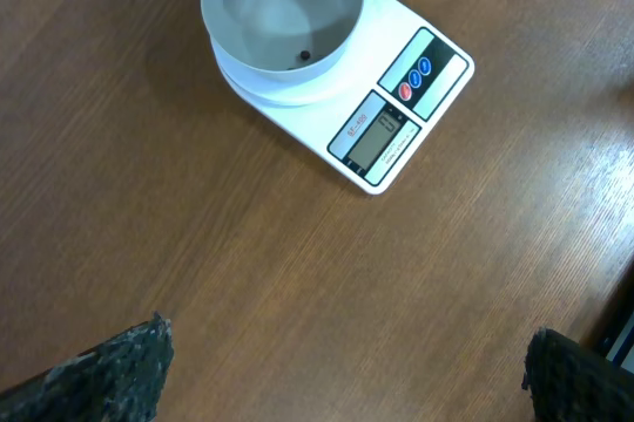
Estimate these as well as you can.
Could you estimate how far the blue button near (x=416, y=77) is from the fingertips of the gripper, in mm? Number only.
289
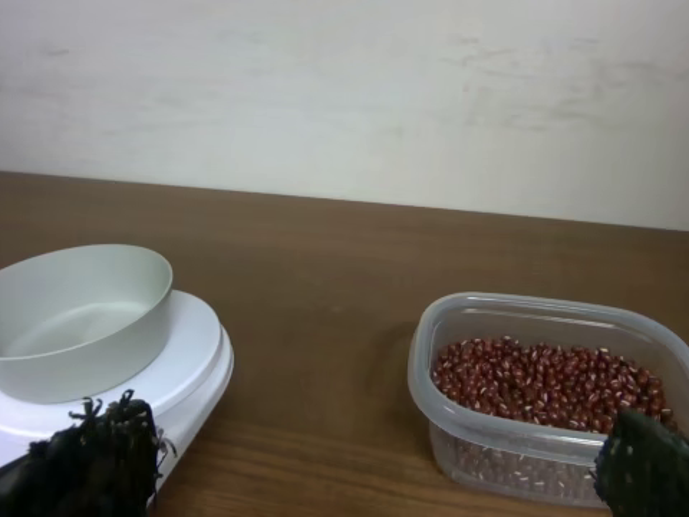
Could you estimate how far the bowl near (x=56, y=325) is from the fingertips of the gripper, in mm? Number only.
321
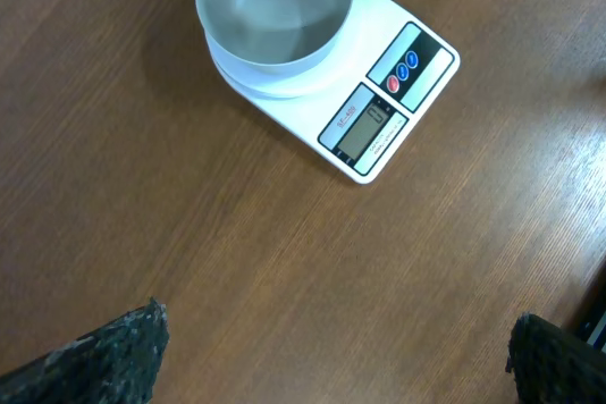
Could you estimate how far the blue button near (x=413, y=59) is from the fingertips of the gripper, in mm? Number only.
297
